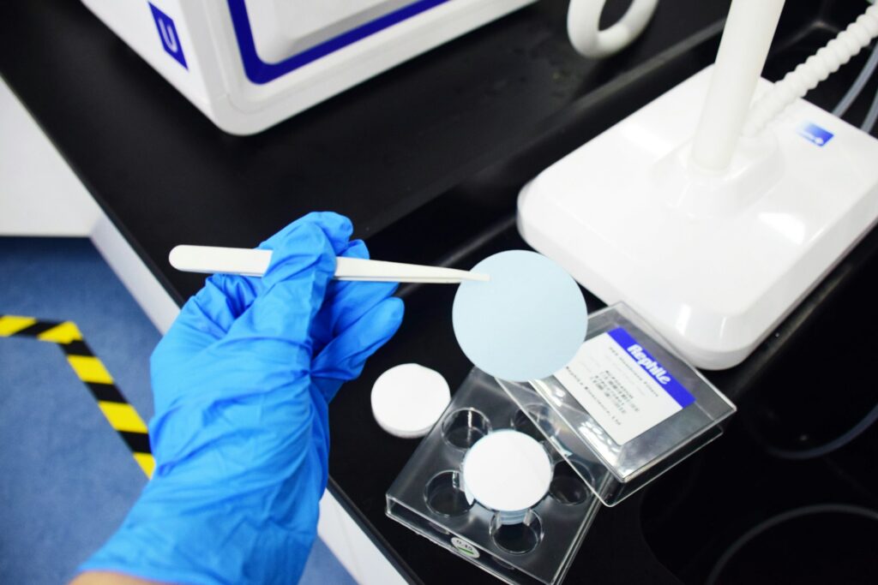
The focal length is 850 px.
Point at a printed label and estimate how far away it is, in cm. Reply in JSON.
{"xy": [622, 385], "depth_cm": 39.4}
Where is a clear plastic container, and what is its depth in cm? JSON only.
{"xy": [596, 436], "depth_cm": 37.9}
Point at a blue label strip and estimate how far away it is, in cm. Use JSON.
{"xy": [652, 367], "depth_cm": 40.0}
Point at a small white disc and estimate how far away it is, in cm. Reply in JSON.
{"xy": [507, 471], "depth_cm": 37.6}
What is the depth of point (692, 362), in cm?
41.1
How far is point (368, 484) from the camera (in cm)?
39.5
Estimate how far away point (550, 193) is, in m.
0.445
